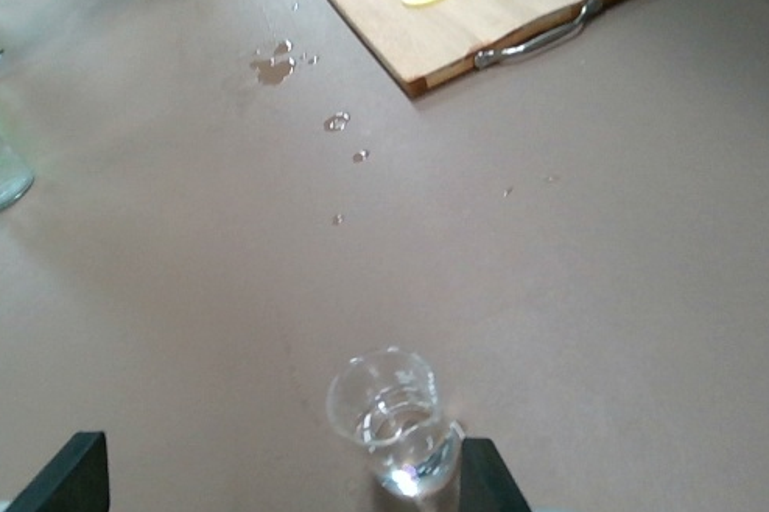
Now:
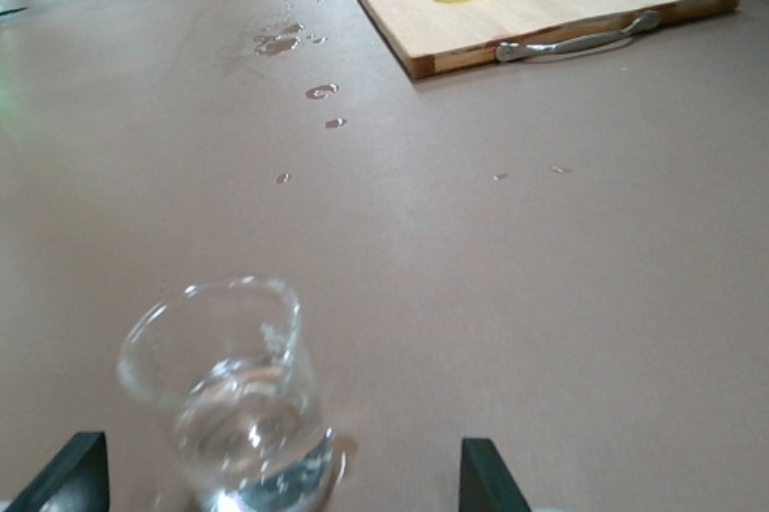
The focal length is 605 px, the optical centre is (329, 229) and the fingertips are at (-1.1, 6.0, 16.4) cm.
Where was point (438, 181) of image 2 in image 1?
[460, 204]
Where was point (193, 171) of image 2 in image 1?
[260, 224]
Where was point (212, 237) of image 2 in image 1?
[304, 285]
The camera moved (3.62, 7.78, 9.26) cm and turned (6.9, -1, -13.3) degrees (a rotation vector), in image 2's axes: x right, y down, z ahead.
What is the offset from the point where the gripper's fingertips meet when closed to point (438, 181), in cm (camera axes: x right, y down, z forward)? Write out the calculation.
Match in image 1: (460, 204)
Lens distortion: small
Corrected for the turn = (460, 204) rotated by (-6.9, 1, 13.3) degrees = (466, 309)
Shift in y = 309 - 181 = 128 px
Pixels from centre = 309 - 229 = 80 px
Depth = (focal length * move down - pixels from centre * move ahead) / shift = (605 * 7.78 - 80 * 9.26) / 128 = (4706.9 - 740.8) / 128 = 3966.1 / 128 = 31.0 cm
Right of the camera = (x - centre x) * depth / focal length = (438 - 329) * 31.0 / 605 = 5.6 cm
Down from the camera = (y - centre y) * depth / focal length = (181 - 229) * 31.0 / 605 = -2.5 cm
Offset = (right, down, depth) - fingertips = (5.6, -2.5, 31.0) - (-1.1, 6.0, 16.4) = (6.7, -8.5, 14.6) cm
Is that point where the fingertips would close? no
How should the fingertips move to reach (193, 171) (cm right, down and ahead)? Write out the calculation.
Match in image 1: (260, 224)
Lens distortion: small
Corrected for the turn = (260, 224) rotated by (-6.9, 1, 13.3) degrees = (265, 282)
Shift in y = 282 - 171 = 111 px
Pixels from centre = 282 - 229 = 53 px
Depth = (focal length * move down - pixels from centre * move ahead) / shift = (605 * 7.78 - 53 * 9.26) / 111 = (4706.9 - 490.78) / 111 = 4216.12 / 111 = 38.0 cm
Right of the camera = (x - centre x) * depth / focal length = (193 - 329) * 38.0 / 605 = -8.5 cm
Down from the camera = (y - centre y) * depth / focal length = (171 - 229) * 38.0 / 605 = -3.6 cm
Offset = (right, down, depth) - fingertips = (-8.5, -3.6, 38.0) - (-1.1, 6.0, 16.4) = (-7.4, -9.6, 21.6) cm
Is that point where the fingertips would close? no
